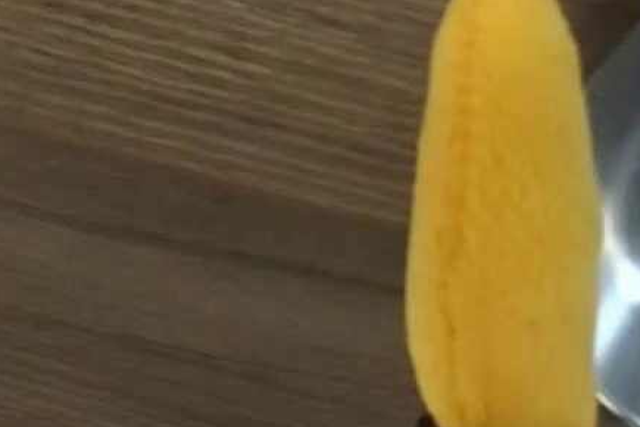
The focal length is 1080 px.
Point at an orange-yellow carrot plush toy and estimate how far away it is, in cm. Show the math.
Pixel: (502, 245)
Edges: (406, 281), (595, 285)
Size in the image = √((595 - 406)² + (285 - 281)²) = 189 px
Actual size ≈ 2.7 cm
Distance = focal length × actual size / size in the image = 1080 × 2.7 / 189 = 15.4 cm
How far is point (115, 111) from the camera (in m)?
0.290
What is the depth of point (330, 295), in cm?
30.9
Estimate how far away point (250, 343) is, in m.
0.319
